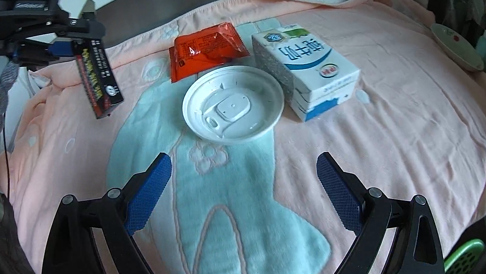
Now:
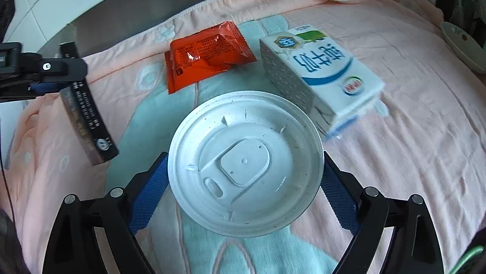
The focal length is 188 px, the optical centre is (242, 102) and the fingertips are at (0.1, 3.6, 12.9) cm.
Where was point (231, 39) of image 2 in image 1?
[228, 37]
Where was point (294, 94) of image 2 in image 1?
[279, 80]
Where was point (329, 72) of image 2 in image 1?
[308, 60]
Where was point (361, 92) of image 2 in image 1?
[336, 75]
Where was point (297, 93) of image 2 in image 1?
[281, 79]
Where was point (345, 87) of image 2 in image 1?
[321, 71]
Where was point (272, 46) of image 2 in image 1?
[261, 40]
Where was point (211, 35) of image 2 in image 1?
[211, 33]
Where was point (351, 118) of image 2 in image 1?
[329, 99]
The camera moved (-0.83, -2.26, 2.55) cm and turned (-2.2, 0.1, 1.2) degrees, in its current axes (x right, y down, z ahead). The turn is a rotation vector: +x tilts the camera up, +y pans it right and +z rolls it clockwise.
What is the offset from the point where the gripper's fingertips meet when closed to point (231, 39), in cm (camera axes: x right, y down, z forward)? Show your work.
In image 1: (228, 37)
Lens distortion: too large to triangulate
Depth ≈ 21.1 cm
Right of the camera ≈ -1.3 cm
Down from the camera ≈ -7.4 cm
From the fingertips = (right, down, depth) - fingertips = (-1.3, -7.4, 21.1) - (0.1, 3.6, 12.9) = (-1.4, -11.0, 8.2) cm
Between the fingers? no
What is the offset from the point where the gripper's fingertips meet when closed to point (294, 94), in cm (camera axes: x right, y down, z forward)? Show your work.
In image 1: (279, 80)
Lens distortion: small
With the camera's turn undone = (279, 80) rotated by (2.2, -0.1, -1.2) degrees = (278, 72)
Shift in y = 72 - 94 = -22 px
Pixels from centre = 72 - 102 = -30 px
Depth = (focal length × move down - pixels from centre × move ahead) / shift = (188 × (-2.26) - (-30) × 2.55) / (-22) = (-424.88 - (-76.5)) / (-22) = -348.38 / (-22) = 15.8 cm
Right of the camera = (x - centre x) × depth / focal length = (294 - 242) × 15.8 / 188 = 4.4 cm
Down from the camera = (y - centre y) × depth / focal length = (94 - 102) × 15.8 / 188 = -0.7 cm
From the fingertips = (right, down, depth) - fingertips = (4.4, -0.7, 15.8) - (0.1, 3.6, 12.9) = (4.3, -4.3, 2.9) cm
Between the fingers? no
